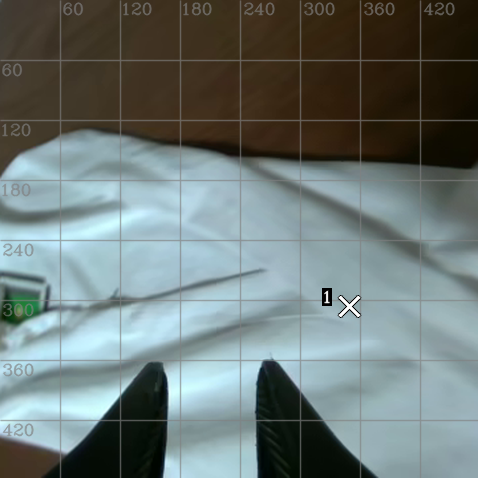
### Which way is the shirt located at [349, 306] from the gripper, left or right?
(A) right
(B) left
A

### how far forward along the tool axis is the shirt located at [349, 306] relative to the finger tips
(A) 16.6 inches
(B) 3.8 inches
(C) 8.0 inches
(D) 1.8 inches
B

